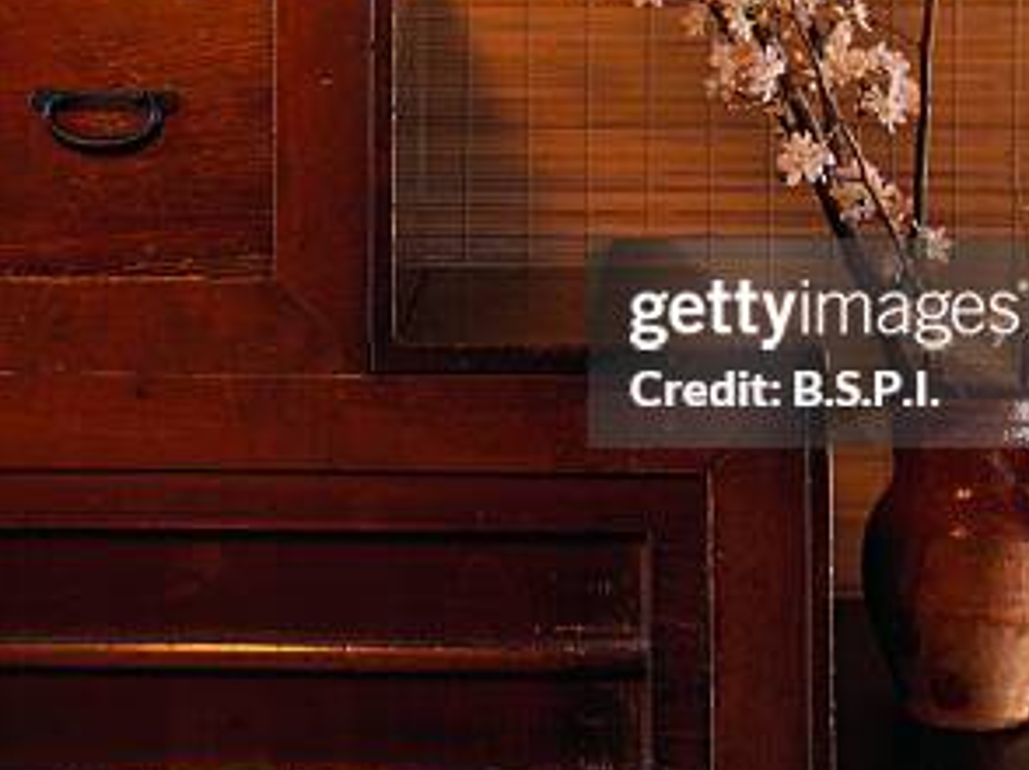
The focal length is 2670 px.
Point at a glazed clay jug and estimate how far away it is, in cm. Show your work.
Position in the image: (978, 561)
Opposite edges: (950, 726), (1002, 400)
Size in pixels = √((1002 − 950)² + (726 − 400)²) = 330 px
Physical size ≈ 25.2 cm
Depth = focal length × physical size ÷ size in pixels = 2670 × 25.2 ÷ 330 = 203.9 cm
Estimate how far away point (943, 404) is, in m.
1.994
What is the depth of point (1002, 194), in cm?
242.9
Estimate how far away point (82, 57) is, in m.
1.800
